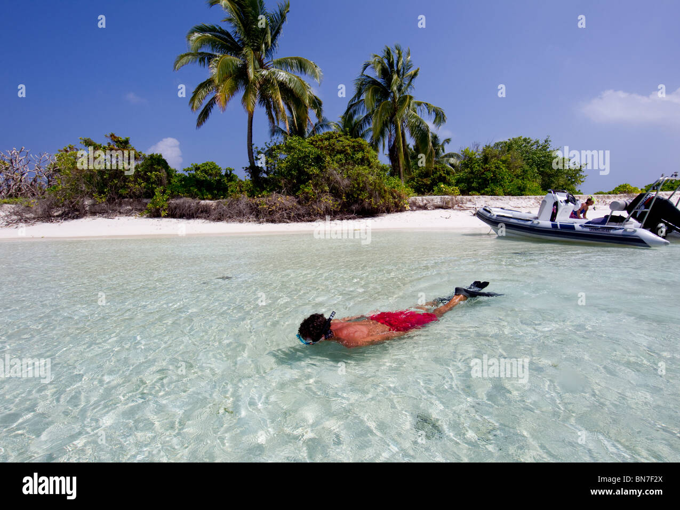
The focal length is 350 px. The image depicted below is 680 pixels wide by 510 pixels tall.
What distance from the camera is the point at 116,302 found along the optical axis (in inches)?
198

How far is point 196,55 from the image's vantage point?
1730 centimetres

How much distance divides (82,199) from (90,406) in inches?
774

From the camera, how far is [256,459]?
6.40ft

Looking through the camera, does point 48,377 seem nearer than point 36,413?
No

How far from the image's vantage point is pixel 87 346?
3.52m

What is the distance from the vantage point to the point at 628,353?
3049 millimetres

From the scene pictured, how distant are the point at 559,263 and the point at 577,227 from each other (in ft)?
12.3

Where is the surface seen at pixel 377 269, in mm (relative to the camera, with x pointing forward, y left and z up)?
(6968, -737, -289)

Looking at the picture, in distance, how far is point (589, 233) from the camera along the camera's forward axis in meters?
9.83

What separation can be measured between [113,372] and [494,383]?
3058mm

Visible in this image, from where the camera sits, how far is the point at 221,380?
2.81 metres

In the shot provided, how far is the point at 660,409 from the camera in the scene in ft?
7.35

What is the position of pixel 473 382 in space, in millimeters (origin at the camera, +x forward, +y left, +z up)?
(2653, -1005, -954)

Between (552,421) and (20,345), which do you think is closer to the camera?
(552,421)

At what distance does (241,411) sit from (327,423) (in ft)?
2.00

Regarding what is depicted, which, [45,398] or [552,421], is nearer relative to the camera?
[552,421]

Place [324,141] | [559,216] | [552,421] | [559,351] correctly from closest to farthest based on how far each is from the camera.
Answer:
[552,421], [559,351], [559,216], [324,141]

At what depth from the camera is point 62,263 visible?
8422 mm

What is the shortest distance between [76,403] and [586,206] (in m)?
13.5

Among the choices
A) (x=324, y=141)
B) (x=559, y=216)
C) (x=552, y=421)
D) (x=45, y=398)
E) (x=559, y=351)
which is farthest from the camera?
(x=324, y=141)

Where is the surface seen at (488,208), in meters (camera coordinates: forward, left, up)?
(12.70, -5.33, 1.68)
